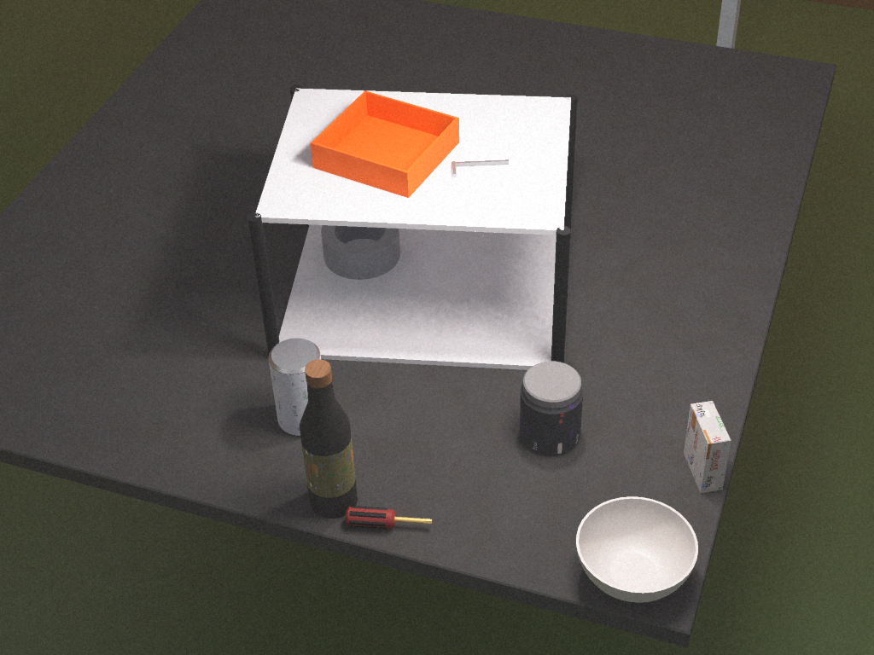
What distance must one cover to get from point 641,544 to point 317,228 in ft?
2.474

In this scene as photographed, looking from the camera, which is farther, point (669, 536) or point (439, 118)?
point (439, 118)

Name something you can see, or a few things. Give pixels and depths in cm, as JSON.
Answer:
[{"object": "can", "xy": [291, 380], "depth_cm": 172.3}, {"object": "hex key", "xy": [475, 164], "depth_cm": 180.6}]

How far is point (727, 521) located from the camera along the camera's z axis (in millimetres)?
2501

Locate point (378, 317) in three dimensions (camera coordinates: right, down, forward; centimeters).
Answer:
(-8.3, -1.4, 195.1)

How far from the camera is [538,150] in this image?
183.2 centimetres

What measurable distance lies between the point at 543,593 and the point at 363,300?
564mm

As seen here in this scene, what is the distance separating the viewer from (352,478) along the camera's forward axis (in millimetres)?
1670

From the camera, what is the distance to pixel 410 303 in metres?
1.972

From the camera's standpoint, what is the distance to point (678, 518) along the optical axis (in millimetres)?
1612

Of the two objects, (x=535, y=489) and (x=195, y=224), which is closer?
(x=535, y=489)

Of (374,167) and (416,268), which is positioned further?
(416,268)

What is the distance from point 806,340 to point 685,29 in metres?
1.257

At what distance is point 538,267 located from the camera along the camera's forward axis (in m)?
2.023

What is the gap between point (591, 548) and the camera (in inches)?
63.87

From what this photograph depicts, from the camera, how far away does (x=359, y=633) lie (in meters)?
2.344

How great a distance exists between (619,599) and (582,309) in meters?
0.524

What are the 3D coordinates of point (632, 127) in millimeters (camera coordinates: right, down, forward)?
(329, -336, 2295)
